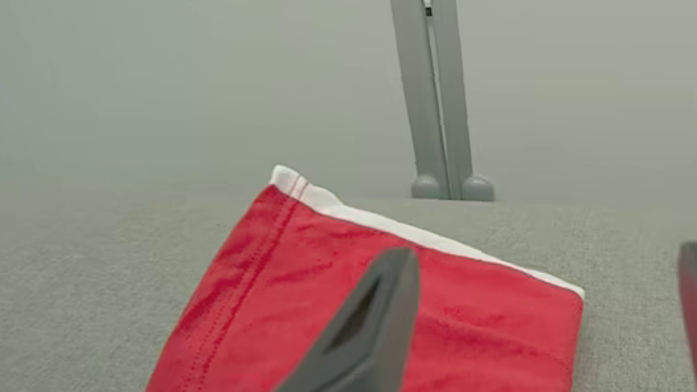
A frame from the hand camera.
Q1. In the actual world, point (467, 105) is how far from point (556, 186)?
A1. about 150 mm

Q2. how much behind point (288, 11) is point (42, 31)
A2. about 153 mm

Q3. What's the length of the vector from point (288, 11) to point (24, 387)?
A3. about 562 mm

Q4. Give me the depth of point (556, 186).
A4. about 789 mm

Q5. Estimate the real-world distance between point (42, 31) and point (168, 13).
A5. about 194 mm

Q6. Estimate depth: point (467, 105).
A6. about 789 mm

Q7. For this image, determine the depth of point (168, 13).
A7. about 892 mm

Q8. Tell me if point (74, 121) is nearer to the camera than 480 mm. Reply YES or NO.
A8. NO

